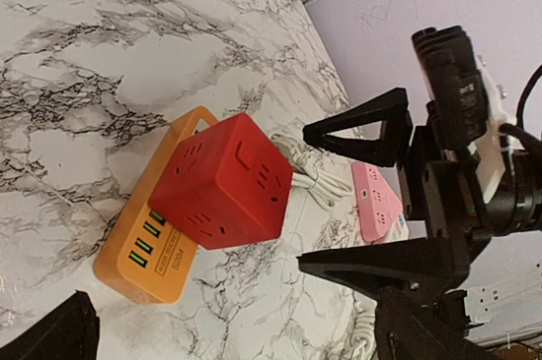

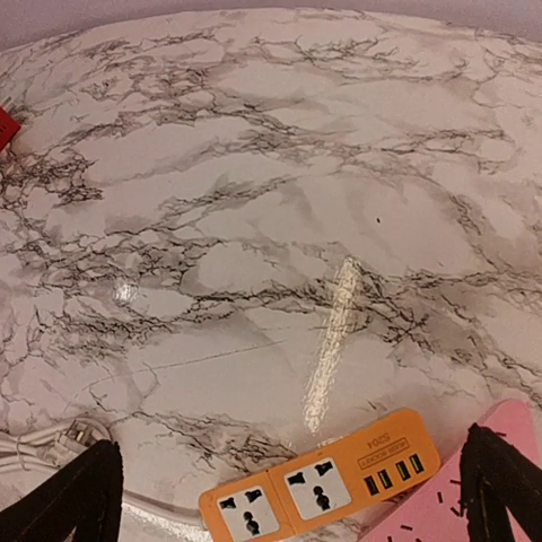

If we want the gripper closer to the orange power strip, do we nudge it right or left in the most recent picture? right
